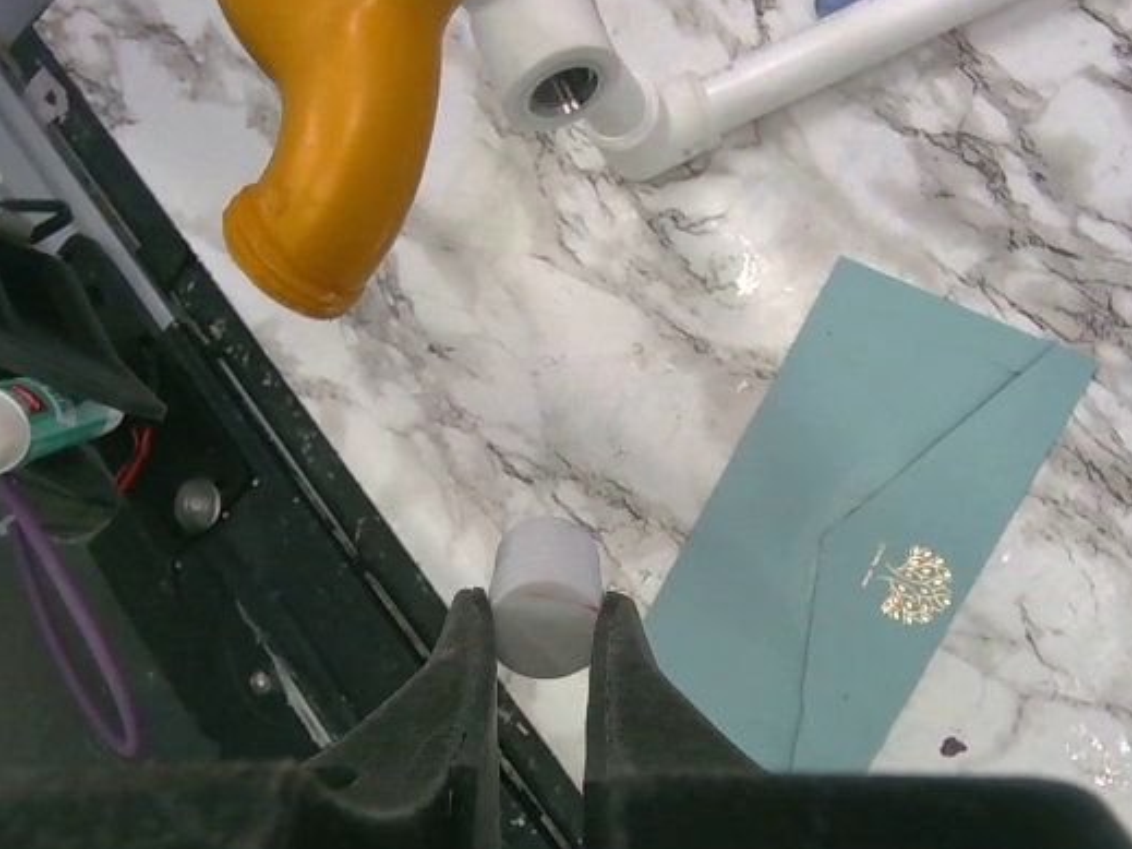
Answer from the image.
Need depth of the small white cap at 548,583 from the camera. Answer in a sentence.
From where the picture was taken, the small white cap at 548,583 is about 13.2 centimetres away.
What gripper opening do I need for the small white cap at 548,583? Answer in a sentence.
Edge to edge, the small white cap at 548,583 spans 1.7 centimetres.
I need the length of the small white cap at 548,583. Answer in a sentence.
The object referred to as the small white cap at 548,583 is roughly 2.7 centimetres long.
